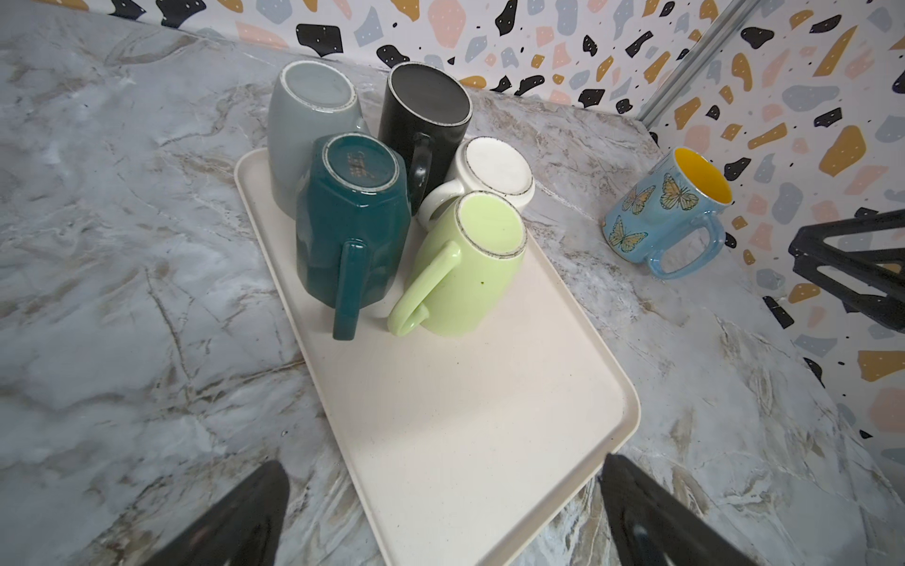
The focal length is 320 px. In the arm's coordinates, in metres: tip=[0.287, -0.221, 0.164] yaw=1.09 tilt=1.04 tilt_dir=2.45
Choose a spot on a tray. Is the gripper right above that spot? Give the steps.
Tray: at (475, 425)
Spot straight below the gripper: (373, 487)
Offset right in the image ~ 0.078 m
Offset up in the image ~ 0.042 m
Image right, in the arm's axes = (cos(yaw), sin(yaw)) = (cos(1.09), sin(1.09)) = (0.462, 0.887)
Image up, in the arm's axes = (-sin(yaw), cos(yaw)) = (-0.887, 0.462)
Move = offset right * image right + offset up * image up = 0.078 * (0.462, 0.887) + 0.042 * (-0.887, 0.462) = (-0.001, 0.089) m
Goal = tip + move = (0.287, -0.221) + (-0.001, 0.089) = (0.286, -0.132) m
Distance to move = sqrt((-0.001)**2 + 0.089**2) = 0.089 m
Lined up (within 0.02 m)? 0.089 >= 0.02, so no
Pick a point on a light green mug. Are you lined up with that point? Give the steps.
Light green mug: at (469, 256)
Spot straight below the gripper: (373, 487)
Offset right in the image ~ 0.035 m
Offset up in the image ~ 0.123 m
Image right, in the arm's axes = (cos(yaw), sin(yaw)) = (cos(1.09), sin(1.09)) = (0.462, 0.887)
Image up, in the arm's axes = (-sin(yaw), cos(yaw)) = (-0.887, 0.462)
Move = offset right * image right + offset up * image up = 0.035 * (0.462, 0.887) + 0.123 * (-0.887, 0.462) = (-0.093, 0.088) m
Goal = tip + move = (0.287, -0.221) + (-0.093, 0.088) = (0.194, -0.133) m
Distance to move = sqrt((-0.093)**2 + 0.088**2) = 0.128 m
Lined up (within 0.02 m)? 0.128 >= 0.02, so no
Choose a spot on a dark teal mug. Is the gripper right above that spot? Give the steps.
Dark teal mug: at (353, 209)
Spot straight below the gripper: (373, 487)
Offset right in the image ~ -0.042 m
Offset up in the image ~ 0.130 m
Image right, in the arm's axes = (cos(yaw), sin(yaw)) = (cos(1.09), sin(1.09)) = (0.462, 0.887)
Image up, in the arm's axes = (-sin(yaw), cos(yaw)) = (-0.887, 0.462)
Move = offset right * image right + offset up * image up = -0.042 * (0.462, 0.887) + 0.130 * (-0.887, 0.462) = (-0.135, 0.023) m
Goal = tip + move = (0.287, -0.221) + (-0.135, 0.023) = (0.152, -0.198) m
Distance to move = sqrt((-0.135)**2 + 0.023**2) = 0.137 m
Lined up (within 0.02 m)? 0.137 >= 0.02, so no
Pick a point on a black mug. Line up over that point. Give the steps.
Black mug: at (425, 116)
Spot straight below the gripper: (373, 487)
Offset right in the image ~ -0.001 m
Offset up in the image ~ 0.244 m
Image right, in the arm's axes = (cos(yaw), sin(yaw)) = (cos(1.09), sin(1.09)) = (0.462, 0.887)
Image up, in the arm's axes = (-sin(yaw), cos(yaw)) = (-0.887, 0.462)
Move = offset right * image right + offset up * image up = -0.001 * (0.462, 0.887) + 0.244 * (-0.887, 0.462) = (-0.217, 0.112) m
Goal = tip + move = (0.287, -0.221) + (-0.217, 0.112) = (0.070, -0.109) m
Distance to move = sqrt((-0.217)**2 + 0.112**2) = 0.244 m
Lined up before the move (within 0.02 m)? 0.244 >= 0.02, so no
